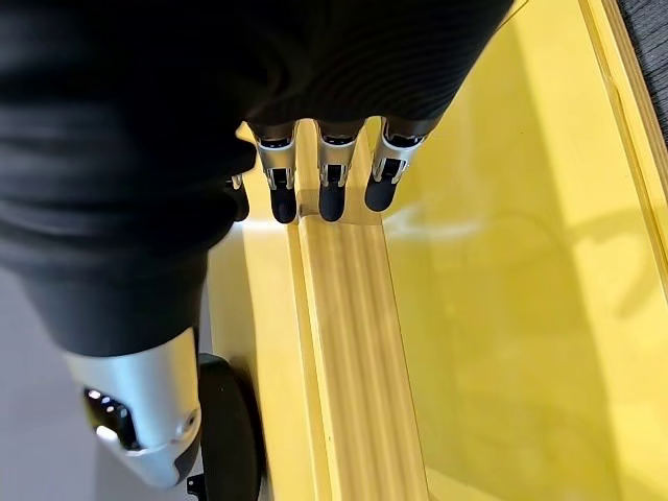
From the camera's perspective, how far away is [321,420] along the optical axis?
12.6 cm

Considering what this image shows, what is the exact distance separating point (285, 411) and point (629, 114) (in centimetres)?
31.9

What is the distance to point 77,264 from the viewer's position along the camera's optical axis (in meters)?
0.053

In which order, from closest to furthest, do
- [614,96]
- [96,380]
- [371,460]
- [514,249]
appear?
[96,380] → [371,460] → [614,96] → [514,249]

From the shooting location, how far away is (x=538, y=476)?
0.985ft

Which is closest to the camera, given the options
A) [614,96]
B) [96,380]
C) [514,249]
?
[96,380]

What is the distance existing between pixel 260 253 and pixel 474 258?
267mm

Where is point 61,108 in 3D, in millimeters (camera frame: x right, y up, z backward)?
(-33, 20, -43)

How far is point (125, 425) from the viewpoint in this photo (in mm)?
77

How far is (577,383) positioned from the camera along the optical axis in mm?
269

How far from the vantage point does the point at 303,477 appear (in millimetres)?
133

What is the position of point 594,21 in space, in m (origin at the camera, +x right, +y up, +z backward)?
(0.228, 0.202, -0.267)

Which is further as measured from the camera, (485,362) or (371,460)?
(485,362)

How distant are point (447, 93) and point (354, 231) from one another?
0.068m

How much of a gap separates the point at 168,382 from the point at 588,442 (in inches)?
13.14

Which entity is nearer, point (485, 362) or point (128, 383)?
point (128, 383)

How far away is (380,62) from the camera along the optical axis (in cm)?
6.0

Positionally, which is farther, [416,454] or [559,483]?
[559,483]

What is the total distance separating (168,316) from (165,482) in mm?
59

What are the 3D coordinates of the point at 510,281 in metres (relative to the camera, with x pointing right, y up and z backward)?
(0.183, -0.014, -0.314)

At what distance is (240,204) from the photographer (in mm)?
153

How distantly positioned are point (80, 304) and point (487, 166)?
36.6cm

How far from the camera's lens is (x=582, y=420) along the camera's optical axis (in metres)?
0.267
